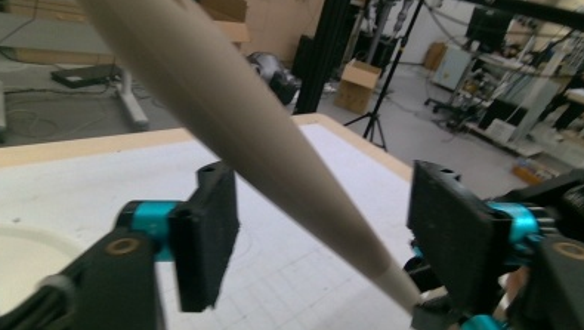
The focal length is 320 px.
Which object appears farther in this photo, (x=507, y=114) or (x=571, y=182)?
(x=507, y=114)

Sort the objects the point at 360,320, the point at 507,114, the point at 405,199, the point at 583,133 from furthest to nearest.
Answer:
the point at 583,133, the point at 507,114, the point at 405,199, the point at 360,320

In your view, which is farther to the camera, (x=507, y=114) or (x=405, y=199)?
(x=507, y=114)

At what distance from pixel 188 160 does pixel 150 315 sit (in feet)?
1.35

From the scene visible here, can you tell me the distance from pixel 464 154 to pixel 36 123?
9.525ft

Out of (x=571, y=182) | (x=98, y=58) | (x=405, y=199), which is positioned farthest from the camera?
(x=98, y=58)

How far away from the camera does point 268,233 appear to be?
36.2cm

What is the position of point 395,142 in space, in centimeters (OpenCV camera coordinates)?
(80.5, -17.2, 249.3)

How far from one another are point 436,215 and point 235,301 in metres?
0.23

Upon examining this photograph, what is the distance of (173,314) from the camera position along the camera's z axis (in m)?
0.26

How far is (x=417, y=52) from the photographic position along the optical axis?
4864mm

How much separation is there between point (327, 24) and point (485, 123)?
2.51m

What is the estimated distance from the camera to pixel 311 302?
29.8 cm

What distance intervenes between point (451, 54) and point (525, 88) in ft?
3.39

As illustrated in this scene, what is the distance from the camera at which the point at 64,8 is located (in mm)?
1538

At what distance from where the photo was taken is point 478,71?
3.62m

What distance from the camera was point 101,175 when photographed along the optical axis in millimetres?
370

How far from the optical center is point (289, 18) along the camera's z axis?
3.00 m

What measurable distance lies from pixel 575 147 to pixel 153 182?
4492 mm

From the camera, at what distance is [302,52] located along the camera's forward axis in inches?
122.42

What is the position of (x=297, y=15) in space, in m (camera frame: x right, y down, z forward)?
(0.057, -1.425, 3.057)

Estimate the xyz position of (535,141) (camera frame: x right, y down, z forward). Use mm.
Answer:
(2591, -251, 3376)

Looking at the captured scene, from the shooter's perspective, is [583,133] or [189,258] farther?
[583,133]
